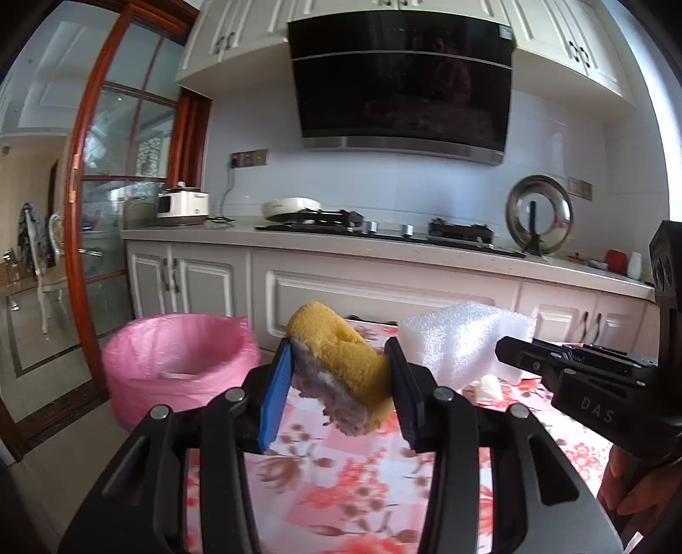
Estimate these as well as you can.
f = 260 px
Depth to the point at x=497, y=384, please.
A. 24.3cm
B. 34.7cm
B.

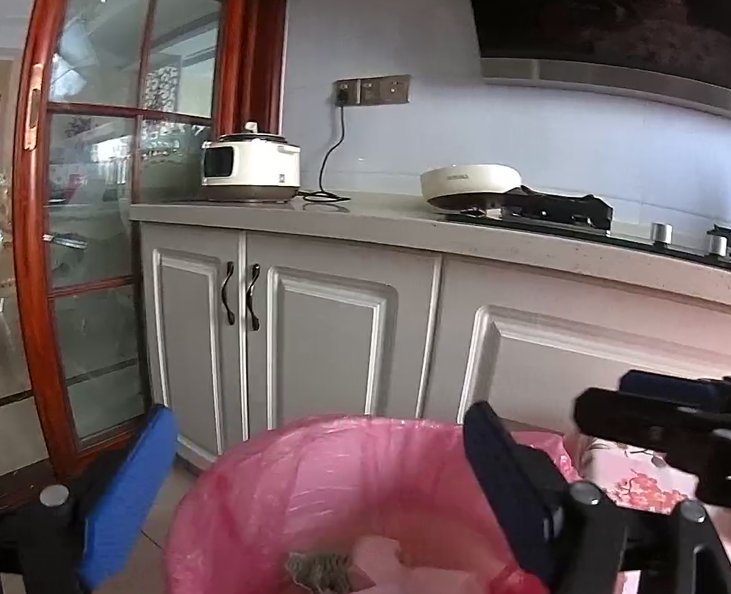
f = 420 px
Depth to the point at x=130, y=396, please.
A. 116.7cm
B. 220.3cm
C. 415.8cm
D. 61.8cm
A.

